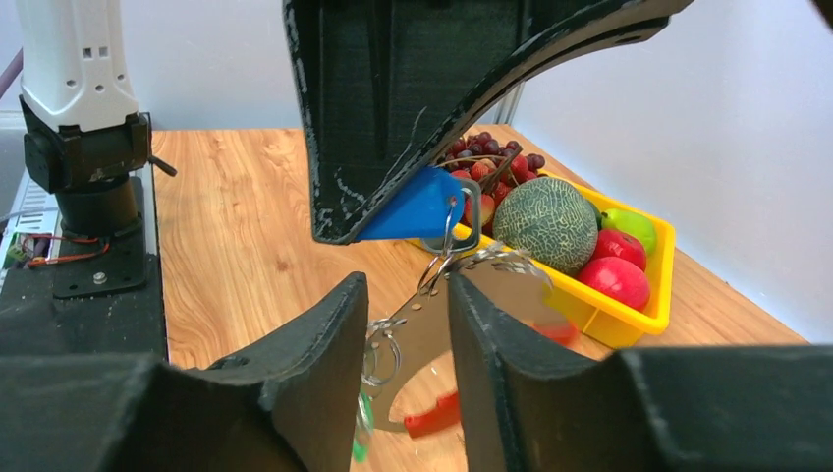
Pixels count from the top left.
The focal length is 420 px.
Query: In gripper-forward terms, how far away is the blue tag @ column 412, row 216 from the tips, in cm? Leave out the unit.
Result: 0.7
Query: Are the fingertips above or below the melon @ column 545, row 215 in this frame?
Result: below
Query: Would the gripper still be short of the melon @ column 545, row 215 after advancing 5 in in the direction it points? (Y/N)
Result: Y
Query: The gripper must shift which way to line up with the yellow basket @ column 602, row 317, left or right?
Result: right
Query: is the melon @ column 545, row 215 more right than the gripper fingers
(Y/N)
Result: Y
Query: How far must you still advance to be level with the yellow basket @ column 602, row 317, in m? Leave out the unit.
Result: 0.132
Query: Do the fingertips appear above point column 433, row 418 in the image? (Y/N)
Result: Y
